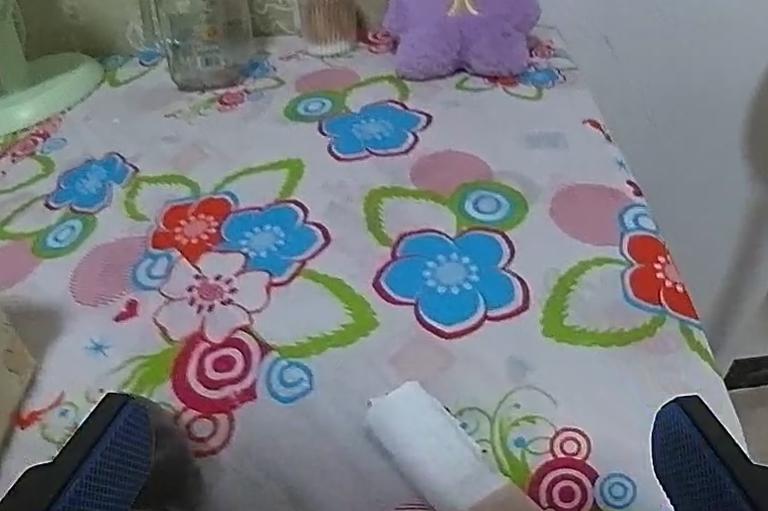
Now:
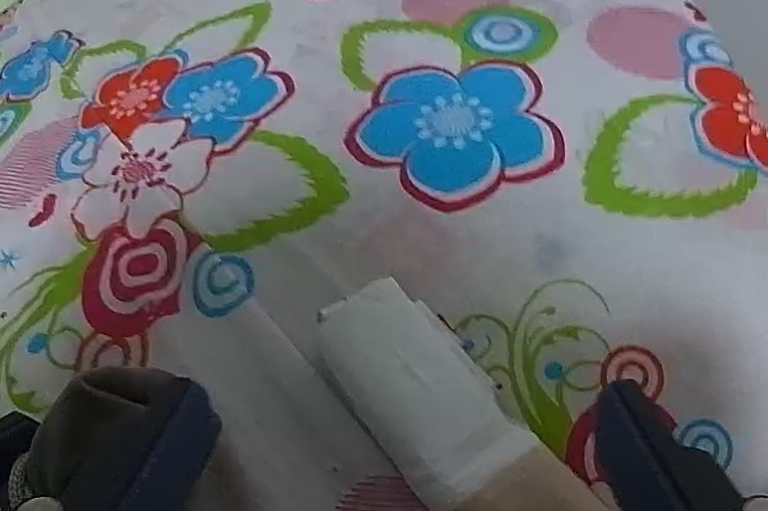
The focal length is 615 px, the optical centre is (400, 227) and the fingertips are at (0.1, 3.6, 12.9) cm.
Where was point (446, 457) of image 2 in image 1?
[453, 489]
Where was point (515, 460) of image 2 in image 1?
[498, 489]
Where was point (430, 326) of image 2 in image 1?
[441, 413]
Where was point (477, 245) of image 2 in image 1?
[468, 362]
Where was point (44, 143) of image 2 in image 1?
[117, 255]
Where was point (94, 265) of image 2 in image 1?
[180, 360]
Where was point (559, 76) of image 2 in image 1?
[527, 241]
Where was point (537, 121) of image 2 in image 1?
[510, 276]
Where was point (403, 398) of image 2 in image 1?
[426, 454]
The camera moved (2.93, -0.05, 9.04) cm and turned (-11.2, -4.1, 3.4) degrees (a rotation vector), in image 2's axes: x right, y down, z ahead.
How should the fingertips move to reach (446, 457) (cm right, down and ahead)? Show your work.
Same point in image 1: (453, 489)
Lens distortion: too large to triangulate
Estimated depth ≈ 13.0 cm
Right of the camera ≈ 1.0 cm
Down from the camera ≈ 5.1 cm
From the fingertips = (right, down, depth) - fingertips = (1.0, 5.1, 13.0) - (0.1, 3.6, 12.9) = (0.9, 1.5, 0.1) cm
Between the fingers? maybe
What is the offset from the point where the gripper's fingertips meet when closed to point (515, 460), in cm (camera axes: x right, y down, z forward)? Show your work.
Same point in image 1: (498, 489)
Lens distortion: too large to triangulate
Estimated depth ≈ 12.8 cm
Right of the camera ≈ 2.6 cm
Down from the camera ≈ 5.2 cm
From the fingertips = (right, down, depth) - fingertips = (2.6, 5.2, 12.8) - (0.1, 3.6, 12.9) = (2.5, 1.6, -0.1) cm
Between the fingers? maybe
